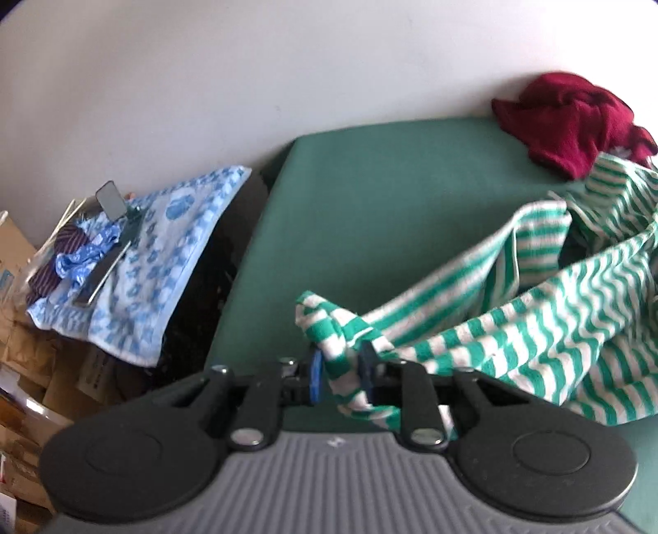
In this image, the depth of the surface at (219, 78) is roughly 0.485 metres.
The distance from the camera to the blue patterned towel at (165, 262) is 0.437 metres.
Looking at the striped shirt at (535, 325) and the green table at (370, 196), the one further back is the green table.
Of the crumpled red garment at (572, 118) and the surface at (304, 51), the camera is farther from the surface at (304, 51).
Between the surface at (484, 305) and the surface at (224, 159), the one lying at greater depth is the surface at (224, 159).
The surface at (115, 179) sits 0.663 metres from the camera.
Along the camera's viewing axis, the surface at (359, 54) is 0.454 metres out.
